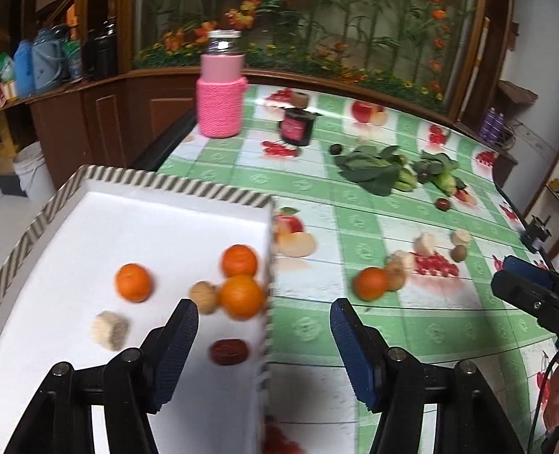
delta depth the spot at pixel 401,115 vs the spot at pixel 305,428? Round it.
Compared with the spot at pixel 305,428, the spot at pixel 401,115 is farther from the lens by 38 cm.

Is it the case that the spot at pixel 425,57 is closer to the camera than the spot at pixel 170,409?
No

Compute the depth of the spot at pixel 332,58 in camera coordinates. Round it.
Along the camera's viewing axis, the spot at pixel 332,58 is 107 cm out.

Farther one, the spot at pixel 138,184 or the spot at pixel 87,99?
Between the spot at pixel 138,184 and the spot at pixel 87,99, the one lying at greater depth is the spot at pixel 87,99.

